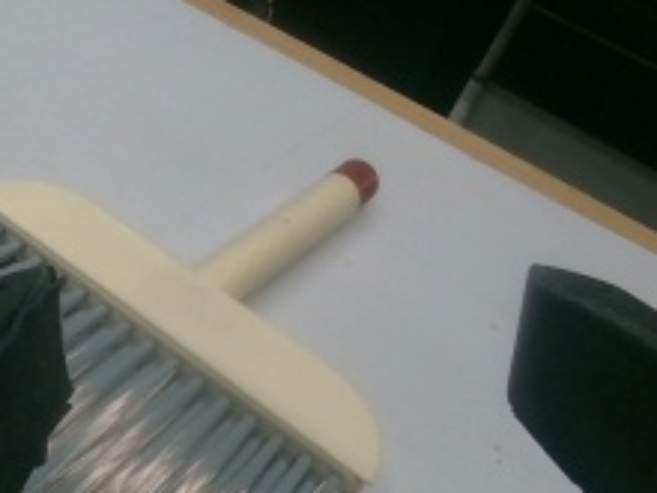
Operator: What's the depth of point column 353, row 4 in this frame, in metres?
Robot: 1.906 m
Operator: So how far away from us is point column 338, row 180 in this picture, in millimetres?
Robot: 305 mm
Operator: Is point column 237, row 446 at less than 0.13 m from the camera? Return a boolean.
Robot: false
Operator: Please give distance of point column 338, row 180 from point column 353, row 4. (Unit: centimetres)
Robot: 173.0 cm
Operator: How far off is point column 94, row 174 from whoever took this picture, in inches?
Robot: 10.9 in
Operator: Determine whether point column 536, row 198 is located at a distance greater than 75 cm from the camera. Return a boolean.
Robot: false
